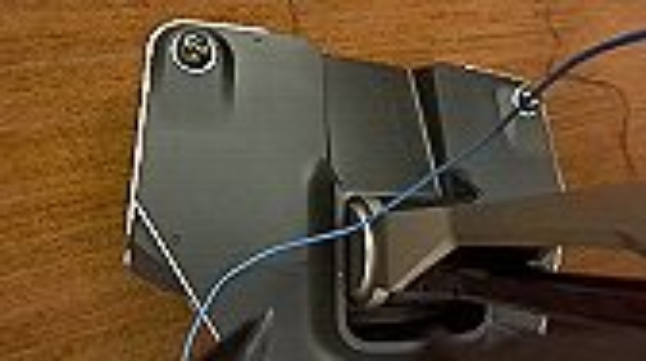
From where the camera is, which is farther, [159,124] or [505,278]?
[159,124]

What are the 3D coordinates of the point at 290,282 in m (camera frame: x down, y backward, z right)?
(0.114, -0.390, -0.036)

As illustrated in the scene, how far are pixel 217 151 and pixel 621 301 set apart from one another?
381mm

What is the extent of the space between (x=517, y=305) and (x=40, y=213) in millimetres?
665

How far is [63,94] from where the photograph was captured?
55.1 cm

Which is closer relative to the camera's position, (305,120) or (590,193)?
(590,193)

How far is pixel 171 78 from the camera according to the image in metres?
0.420

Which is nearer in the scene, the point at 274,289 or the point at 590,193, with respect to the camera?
the point at 590,193

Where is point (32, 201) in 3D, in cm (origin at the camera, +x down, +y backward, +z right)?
(3.3, -55.2, -46.0)

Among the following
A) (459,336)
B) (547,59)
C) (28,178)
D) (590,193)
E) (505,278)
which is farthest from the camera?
(547,59)

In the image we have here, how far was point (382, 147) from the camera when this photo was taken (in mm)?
517

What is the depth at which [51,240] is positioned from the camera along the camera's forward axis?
0.566 m

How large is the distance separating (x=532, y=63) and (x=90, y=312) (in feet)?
3.767

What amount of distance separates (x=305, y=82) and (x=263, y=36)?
0.277 feet

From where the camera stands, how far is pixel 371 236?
0.351 metres

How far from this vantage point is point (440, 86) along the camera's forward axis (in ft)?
1.873

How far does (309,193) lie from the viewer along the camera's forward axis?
430mm

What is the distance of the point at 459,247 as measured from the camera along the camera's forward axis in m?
0.301

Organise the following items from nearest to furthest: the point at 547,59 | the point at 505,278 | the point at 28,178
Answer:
the point at 505,278
the point at 28,178
the point at 547,59

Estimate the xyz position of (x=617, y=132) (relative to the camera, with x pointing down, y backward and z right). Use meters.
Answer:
(-0.136, -0.983, 0.831)

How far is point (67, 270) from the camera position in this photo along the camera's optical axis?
1.942ft

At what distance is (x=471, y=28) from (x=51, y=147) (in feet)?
3.004

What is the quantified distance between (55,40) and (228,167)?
41.8 cm
